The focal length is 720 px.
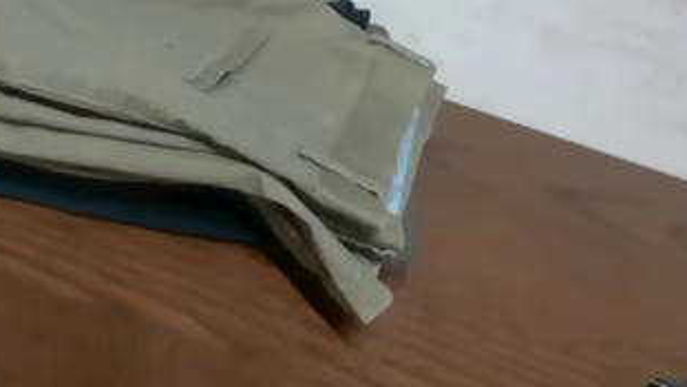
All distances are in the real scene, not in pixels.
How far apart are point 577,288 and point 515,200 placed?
0.286ft

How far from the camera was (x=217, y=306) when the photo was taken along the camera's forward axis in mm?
336

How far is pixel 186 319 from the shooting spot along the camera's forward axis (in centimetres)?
32.1

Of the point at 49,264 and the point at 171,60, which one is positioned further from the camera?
the point at 171,60

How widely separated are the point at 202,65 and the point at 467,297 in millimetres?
191

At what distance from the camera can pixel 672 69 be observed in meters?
0.586

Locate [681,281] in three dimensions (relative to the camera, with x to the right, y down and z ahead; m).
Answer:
(0.224, 0.058, 0.496)

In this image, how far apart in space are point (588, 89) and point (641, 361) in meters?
0.263

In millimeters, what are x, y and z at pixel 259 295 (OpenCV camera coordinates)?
(-42, 49, 351)

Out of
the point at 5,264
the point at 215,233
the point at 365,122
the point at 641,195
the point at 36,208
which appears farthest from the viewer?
the point at 641,195

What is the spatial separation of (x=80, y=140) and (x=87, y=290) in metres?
0.068

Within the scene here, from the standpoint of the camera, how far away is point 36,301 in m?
0.301

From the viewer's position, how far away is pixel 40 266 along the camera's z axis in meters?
0.317

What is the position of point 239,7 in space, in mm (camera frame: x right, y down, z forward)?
(-65, -116, 439)

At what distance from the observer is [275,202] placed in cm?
31.9

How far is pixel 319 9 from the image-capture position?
1.532 feet

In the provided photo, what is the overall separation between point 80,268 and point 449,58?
371 millimetres

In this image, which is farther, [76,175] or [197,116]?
[76,175]

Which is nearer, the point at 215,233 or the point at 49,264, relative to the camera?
the point at 49,264

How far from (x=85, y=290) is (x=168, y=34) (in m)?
0.148

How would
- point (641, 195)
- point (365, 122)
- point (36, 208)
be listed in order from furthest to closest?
point (641, 195) > point (365, 122) > point (36, 208)

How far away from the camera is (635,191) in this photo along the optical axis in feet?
1.924

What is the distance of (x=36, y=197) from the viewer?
0.349m
